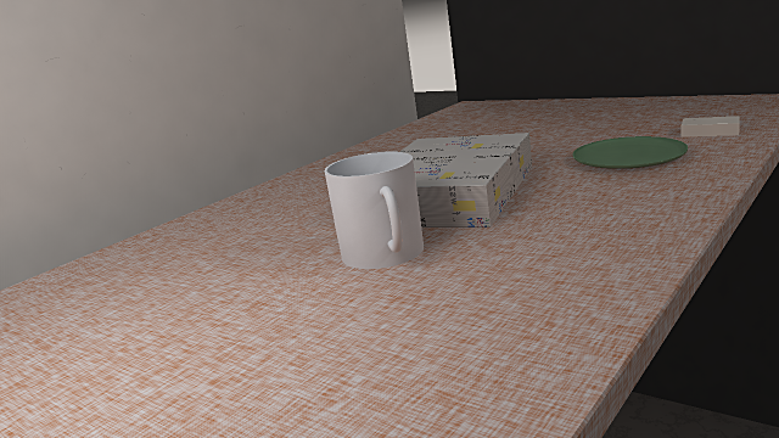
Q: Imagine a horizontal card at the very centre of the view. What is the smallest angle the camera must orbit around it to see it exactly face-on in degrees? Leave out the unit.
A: 71
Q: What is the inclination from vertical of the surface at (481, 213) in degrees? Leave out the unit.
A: 0
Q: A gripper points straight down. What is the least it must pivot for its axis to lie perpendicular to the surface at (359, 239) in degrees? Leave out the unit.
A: 89
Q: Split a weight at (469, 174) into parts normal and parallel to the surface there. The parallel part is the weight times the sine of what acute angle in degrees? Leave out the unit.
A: 0
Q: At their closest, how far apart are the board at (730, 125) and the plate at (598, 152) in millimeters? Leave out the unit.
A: 45
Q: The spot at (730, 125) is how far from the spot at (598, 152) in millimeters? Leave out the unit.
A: 191
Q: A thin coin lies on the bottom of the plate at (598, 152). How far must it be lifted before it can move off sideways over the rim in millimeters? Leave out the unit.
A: 8
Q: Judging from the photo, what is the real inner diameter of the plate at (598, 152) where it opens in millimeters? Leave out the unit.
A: 148
